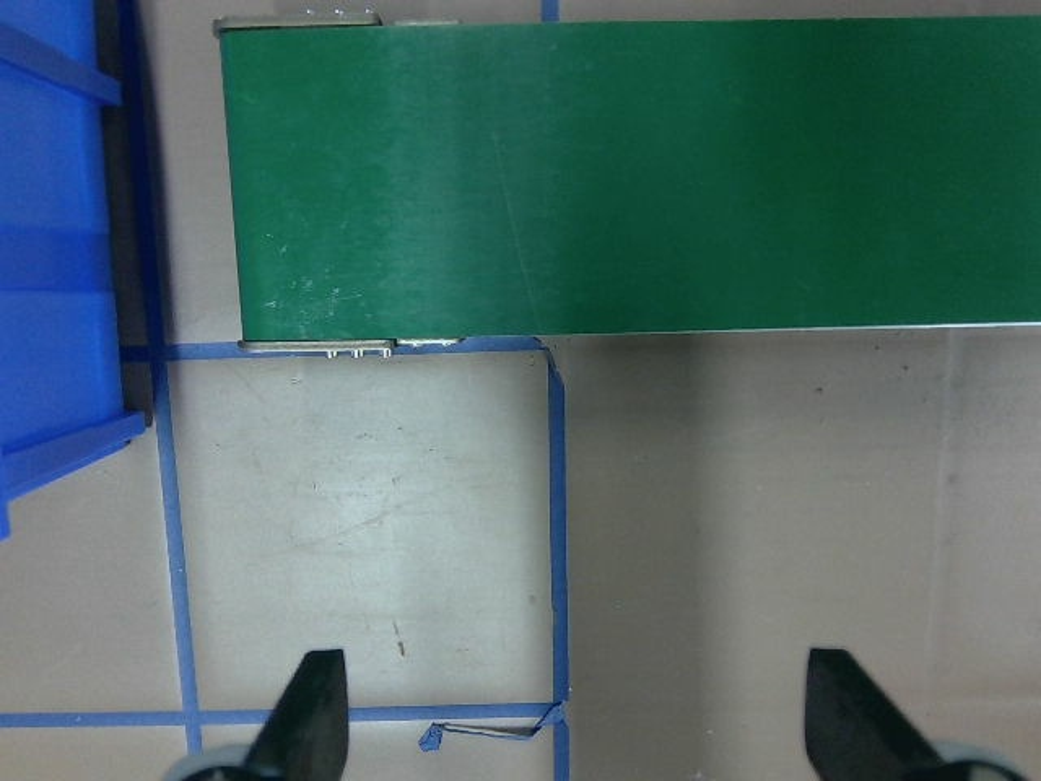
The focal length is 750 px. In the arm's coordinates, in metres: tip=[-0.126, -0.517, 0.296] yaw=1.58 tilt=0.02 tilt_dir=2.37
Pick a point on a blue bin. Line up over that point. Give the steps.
Blue bin: pixel (62, 418)
Spot straight below the gripper: (543, 436)
Gap right in the picture ≈ -0.253 m
Gap up in the picture ≈ 0.025 m
Picture right, in the arm's axes = (cos(yaw), sin(yaw)) = (cos(1.58), sin(1.58)) = (-0.009, 1.000)
Picture up, in the arm's axes = (-sin(yaw), cos(yaw)) = (-1.000, -0.009)
Move = gap right × picture right + gap up × picture up = -0.253 × (-0.009, 1.000) + 0.025 × (-1.000, -0.009) = (-0.023, -0.253) m
New position = tip + move = (-0.126, -0.517) + (-0.023, -0.253) = (-0.149, -0.770) m
Distance to move = √((-0.023)² + (-0.253)²) = 0.254 m
Lined up already (within 0.02 m)? 0.254 ≥ 0.02, so no
